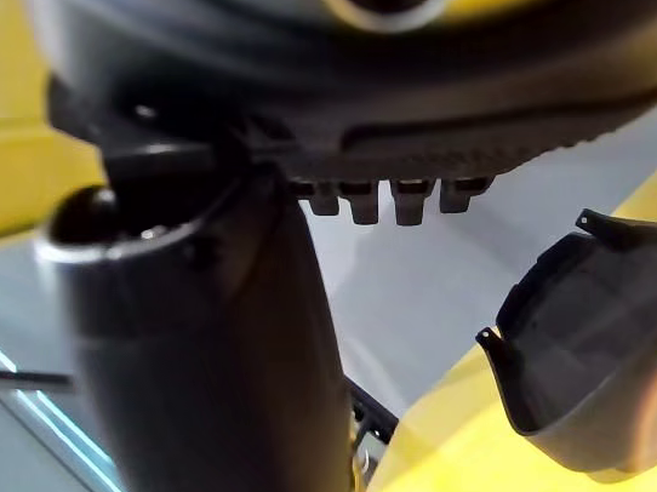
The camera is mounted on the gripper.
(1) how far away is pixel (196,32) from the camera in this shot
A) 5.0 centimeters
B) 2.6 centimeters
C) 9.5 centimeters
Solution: A
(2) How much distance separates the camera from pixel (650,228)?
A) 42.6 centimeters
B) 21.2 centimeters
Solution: B
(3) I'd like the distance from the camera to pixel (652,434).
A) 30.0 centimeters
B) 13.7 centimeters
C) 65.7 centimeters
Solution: B
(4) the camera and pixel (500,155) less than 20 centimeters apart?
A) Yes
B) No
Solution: A
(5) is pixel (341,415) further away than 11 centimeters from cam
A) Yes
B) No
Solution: B
